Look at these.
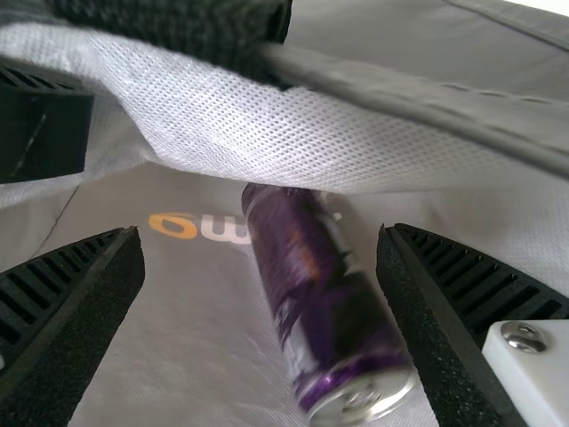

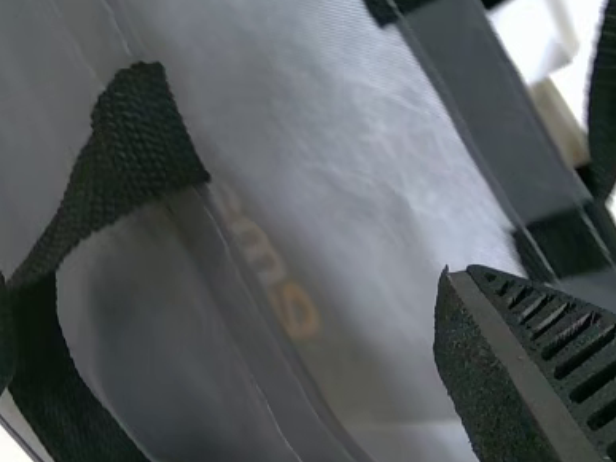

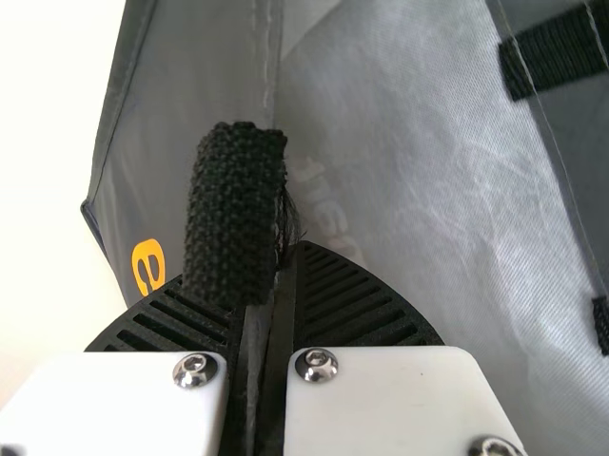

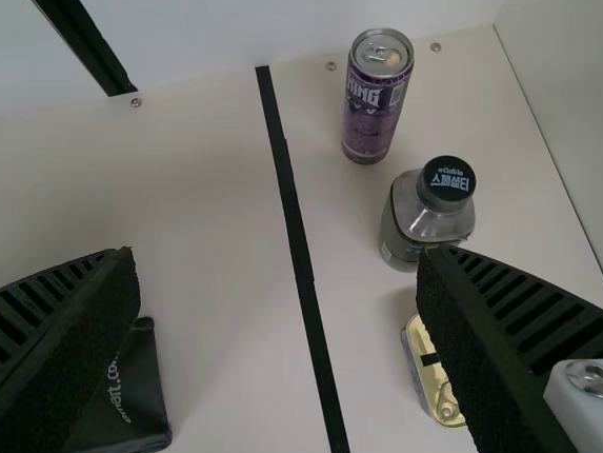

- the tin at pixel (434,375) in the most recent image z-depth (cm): 36
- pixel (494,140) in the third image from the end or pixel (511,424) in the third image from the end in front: pixel (511,424) in the third image from the end
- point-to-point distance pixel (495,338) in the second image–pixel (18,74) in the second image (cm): 15
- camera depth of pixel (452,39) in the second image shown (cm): 22
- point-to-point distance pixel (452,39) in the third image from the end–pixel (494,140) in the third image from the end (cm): 4
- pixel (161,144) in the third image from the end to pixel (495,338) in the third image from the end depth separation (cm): 4
